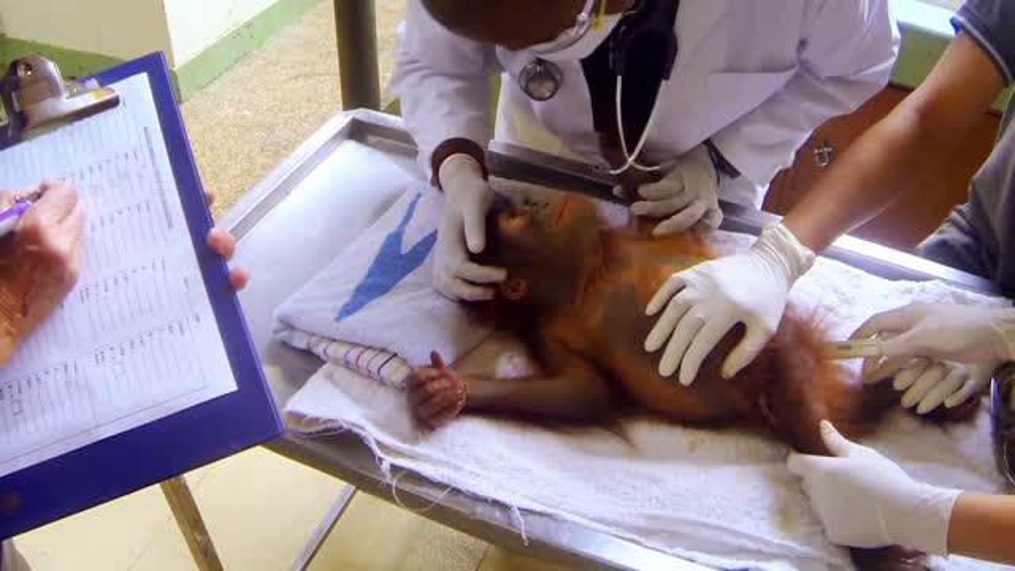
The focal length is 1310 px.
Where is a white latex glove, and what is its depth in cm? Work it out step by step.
Pixel: (727, 303)
Edges: (660, 360), (803, 246)
Size in pixels = sqrt((803 - 660)^2 + (360 - 246)^2) = 183 px
Actual size: about 20.0 cm
Distance = focal length * actual size / size in pixels = 1310 * 20.0 / 183 = 143.2 cm
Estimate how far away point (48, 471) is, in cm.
116.8
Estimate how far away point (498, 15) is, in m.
1.238
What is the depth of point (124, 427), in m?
1.191
